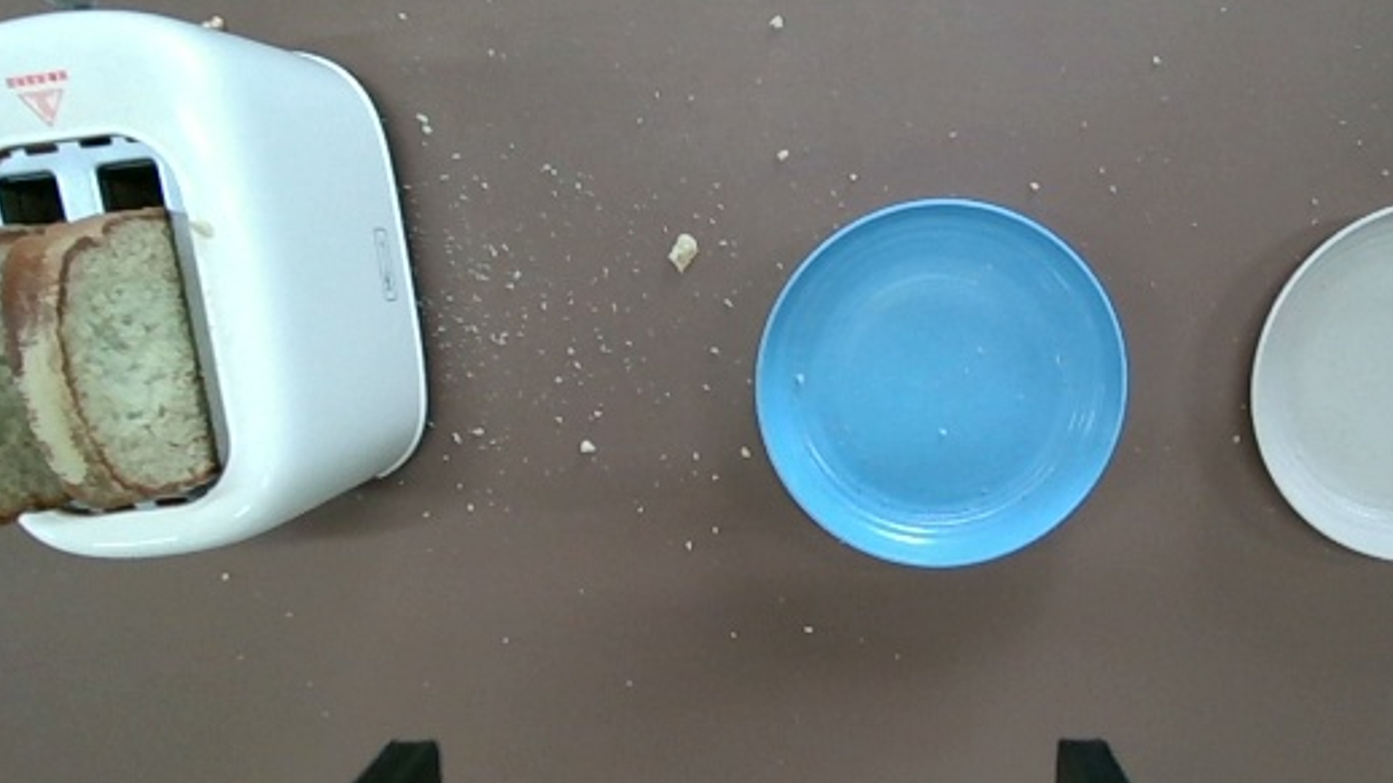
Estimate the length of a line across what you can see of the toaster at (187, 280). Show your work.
Real size ≈ 21.4 cm
Endpoints: (134, 14), (239, 539)
Size in pixels = sqrt((239 - 134)^2 + (539 - 14)^2) = 535 px
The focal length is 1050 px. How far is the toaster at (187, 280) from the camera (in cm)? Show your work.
Depth = focal length * real size / size in pixels = 1050 * 21.4 / 535 = 42.0 cm
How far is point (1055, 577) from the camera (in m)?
0.591
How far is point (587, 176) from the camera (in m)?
0.564
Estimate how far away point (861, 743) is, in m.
0.606
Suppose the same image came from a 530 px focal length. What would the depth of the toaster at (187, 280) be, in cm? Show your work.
Depth = focal length * real size / size in pixels = 530 * 21.4 / 535 = 21.2 cm
